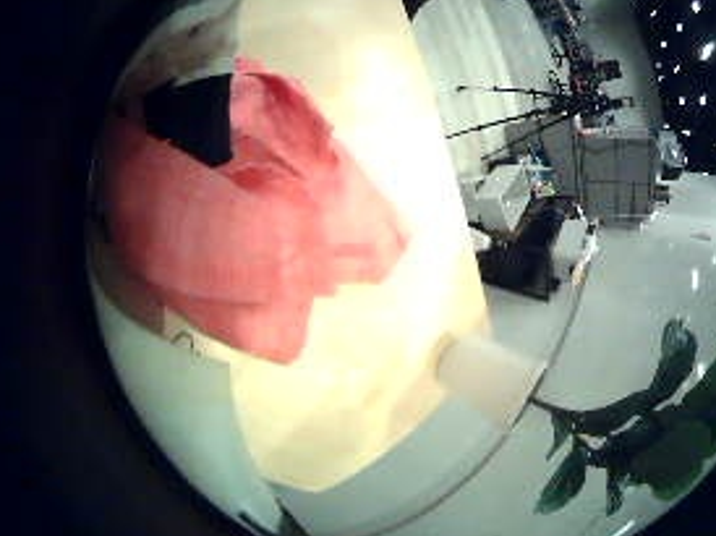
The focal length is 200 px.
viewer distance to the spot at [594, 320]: 54.0 cm
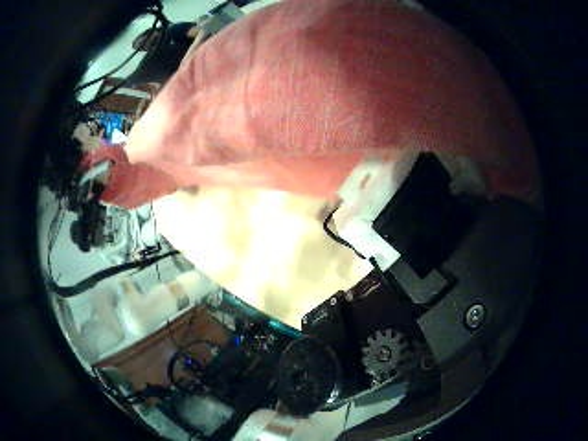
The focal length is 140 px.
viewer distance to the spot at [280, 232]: 25.1 cm
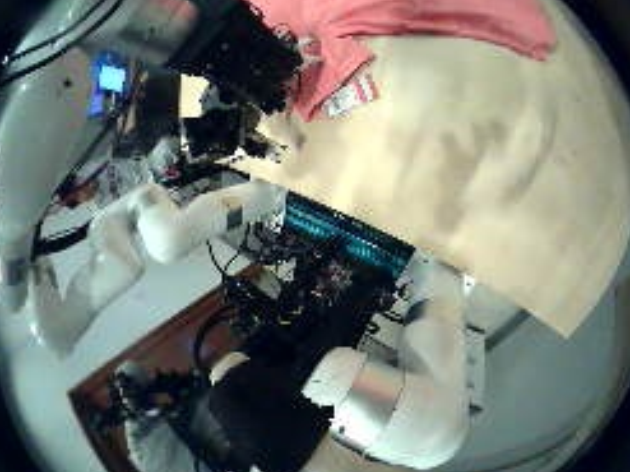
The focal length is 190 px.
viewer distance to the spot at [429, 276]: 29.2 cm
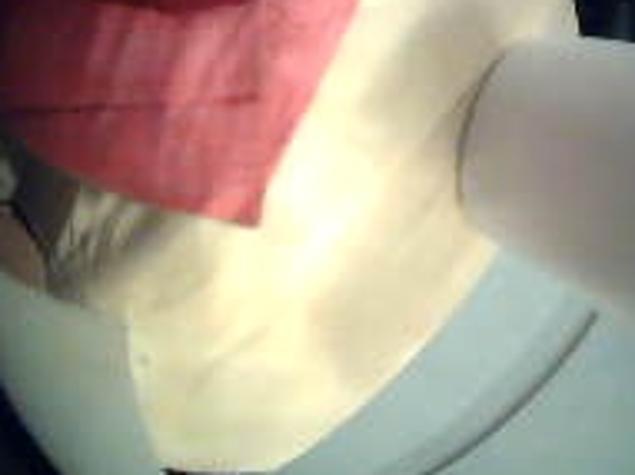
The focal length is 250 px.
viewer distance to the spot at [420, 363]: 68.2 cm
